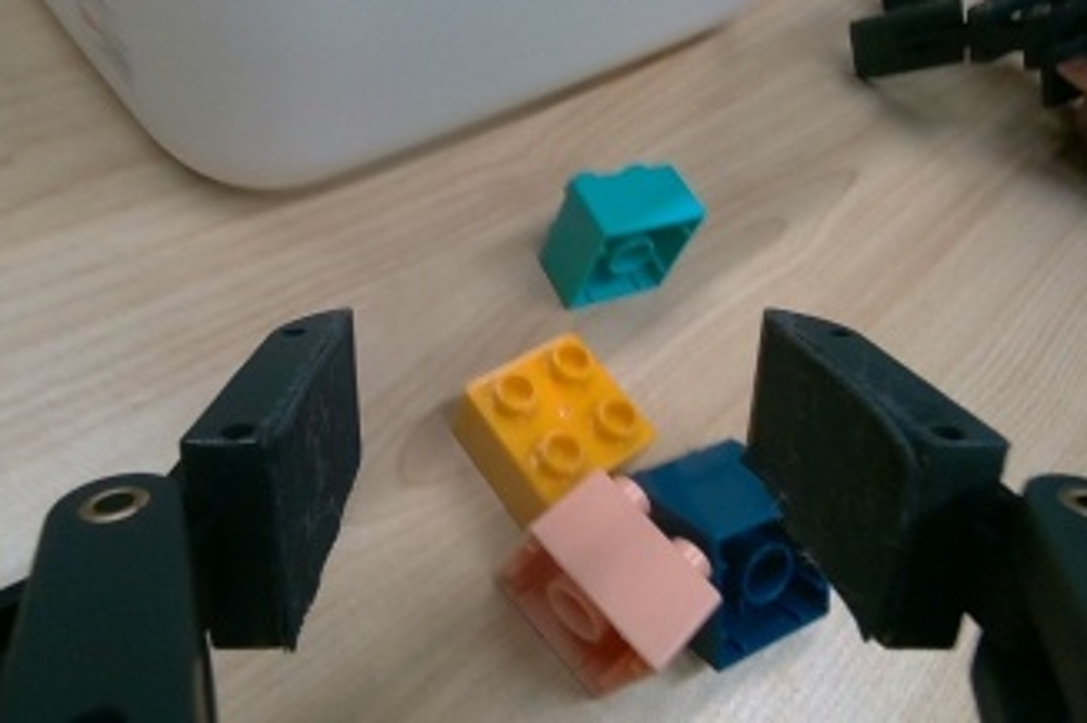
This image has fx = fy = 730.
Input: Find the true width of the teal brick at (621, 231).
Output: ~4 centimetres
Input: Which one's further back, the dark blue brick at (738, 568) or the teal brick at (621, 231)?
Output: the teal brick
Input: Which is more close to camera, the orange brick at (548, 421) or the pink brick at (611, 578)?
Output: the pink brick
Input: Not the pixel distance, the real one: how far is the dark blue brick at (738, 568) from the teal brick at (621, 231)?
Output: ~8 centimetres
